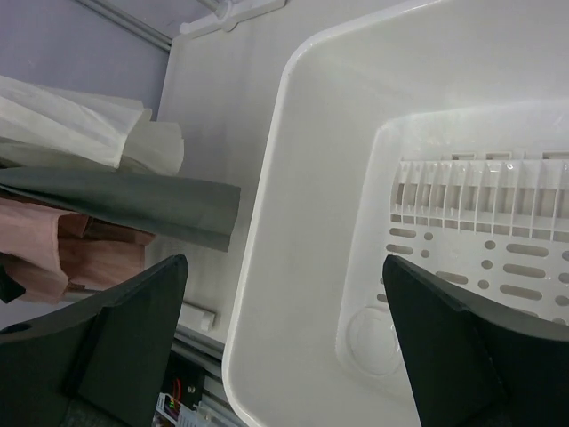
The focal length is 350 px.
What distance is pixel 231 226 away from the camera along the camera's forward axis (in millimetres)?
469

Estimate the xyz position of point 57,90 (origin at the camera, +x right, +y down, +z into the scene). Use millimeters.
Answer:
(-254, -140, 379)

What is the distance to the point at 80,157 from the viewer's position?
15.62 inches

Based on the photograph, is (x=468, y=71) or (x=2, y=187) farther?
(x=2, y=187)

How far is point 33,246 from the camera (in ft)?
1.136

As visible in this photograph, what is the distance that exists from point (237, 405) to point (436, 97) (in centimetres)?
34.7

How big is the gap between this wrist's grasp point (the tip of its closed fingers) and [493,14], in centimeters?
23.1

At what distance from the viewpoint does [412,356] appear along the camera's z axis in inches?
4.58

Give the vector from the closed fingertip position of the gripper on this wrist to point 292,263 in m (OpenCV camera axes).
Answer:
(0.007, 0.028, 0.205)

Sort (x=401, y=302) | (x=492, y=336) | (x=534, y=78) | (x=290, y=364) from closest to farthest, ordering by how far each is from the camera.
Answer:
(x=492, y=336)
(x=401, y=302)
(x=534, y=78)
(x=290, y=364)

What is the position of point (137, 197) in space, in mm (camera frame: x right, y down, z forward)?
(-177, -24, 408)

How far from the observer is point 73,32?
2.605 feet

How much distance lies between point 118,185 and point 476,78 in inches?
15.06

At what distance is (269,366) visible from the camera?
33.1 cm

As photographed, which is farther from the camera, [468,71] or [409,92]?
[409,92]

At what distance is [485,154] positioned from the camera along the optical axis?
33.4 cm

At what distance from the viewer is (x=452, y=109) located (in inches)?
14.25

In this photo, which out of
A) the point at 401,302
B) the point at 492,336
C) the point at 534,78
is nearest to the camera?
the point at 492,336

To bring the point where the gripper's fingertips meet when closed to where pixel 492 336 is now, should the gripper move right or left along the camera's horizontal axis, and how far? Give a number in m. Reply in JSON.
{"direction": "right", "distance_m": 0.044}

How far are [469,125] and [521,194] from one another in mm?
87

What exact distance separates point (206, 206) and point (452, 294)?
0.382 metres

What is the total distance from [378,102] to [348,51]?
8.6cm

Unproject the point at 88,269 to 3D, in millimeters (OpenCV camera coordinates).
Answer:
(-254, 66, 439)

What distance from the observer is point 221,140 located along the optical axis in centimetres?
68.7

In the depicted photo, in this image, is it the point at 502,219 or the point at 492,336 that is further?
the point at 502,219

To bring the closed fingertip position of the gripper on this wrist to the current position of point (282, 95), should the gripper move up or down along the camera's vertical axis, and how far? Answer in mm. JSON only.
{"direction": "up", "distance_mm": 135}

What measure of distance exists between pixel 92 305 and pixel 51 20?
3.091 ft
